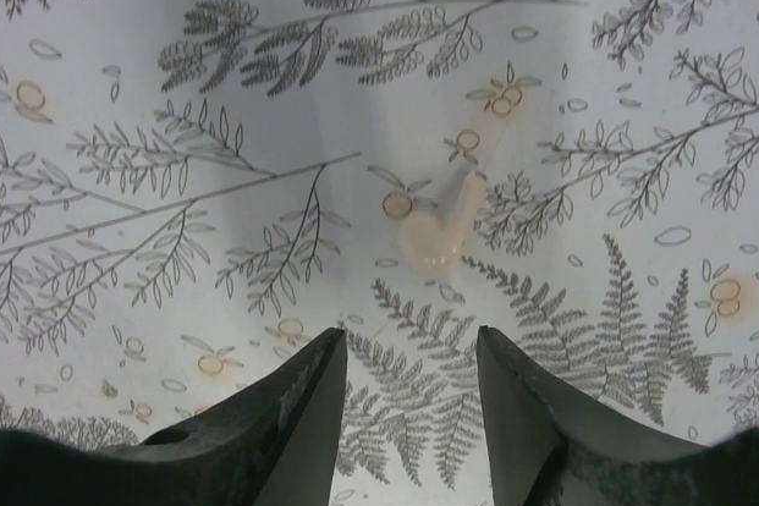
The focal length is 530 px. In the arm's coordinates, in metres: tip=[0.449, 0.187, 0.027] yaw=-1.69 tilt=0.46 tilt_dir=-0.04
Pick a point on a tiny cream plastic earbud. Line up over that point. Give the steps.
Tiny cream plastic earbud: pixel (432, 240)
Where the gripper would land: (413, 301)
Error right in the picture ≈ 0.006 m
Error up in the picture ≈ 0.021 m
Picture right, in the arm's axes = (cos(yaw), sin(yaw)) = (cos(-1.69), sin(-1.69)) = (-0.119, -0.993)
Picture up, in the arm's axes = (-sin(yaw), cos(yaw)) = (0.993, -0.119)
Move = error right * picture right + error up * picture up = 0.006 * (-0.119, -0.993) + 0.021 * (0.993, -0.119) = (0.020, -0.008) m
New position = tip + move = (0.449, 0.187) + (0.020, -0.008) = (0.469, 0.179) m
Distance to move = sqrt(0.020^2 + (-0.008)^2) = 0.022 m
Already lined up (within 0.02 m)? 0.022 >= 0.02, so no
